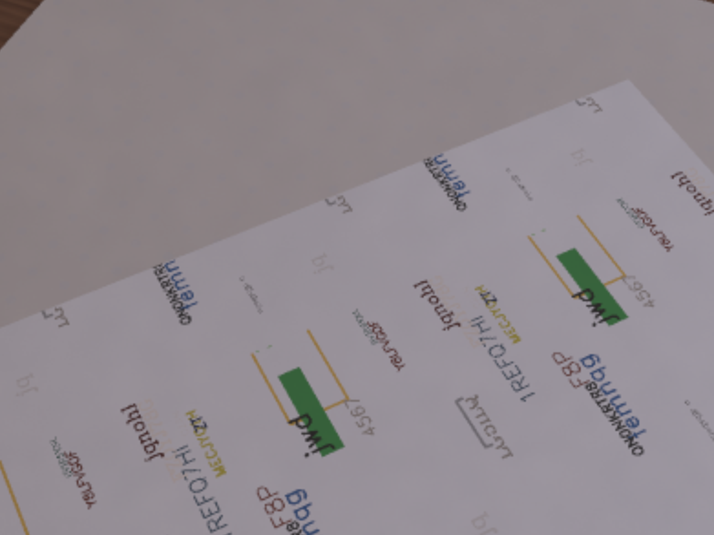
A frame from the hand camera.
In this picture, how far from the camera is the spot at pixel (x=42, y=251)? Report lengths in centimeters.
28.8
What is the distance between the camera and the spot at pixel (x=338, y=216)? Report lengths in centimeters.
29.7
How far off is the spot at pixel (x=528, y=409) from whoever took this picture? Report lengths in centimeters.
26.7
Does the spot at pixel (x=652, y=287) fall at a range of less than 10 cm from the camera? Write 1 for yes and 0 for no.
0
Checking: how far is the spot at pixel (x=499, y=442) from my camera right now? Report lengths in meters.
0.261
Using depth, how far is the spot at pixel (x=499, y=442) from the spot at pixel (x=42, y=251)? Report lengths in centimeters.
12.6
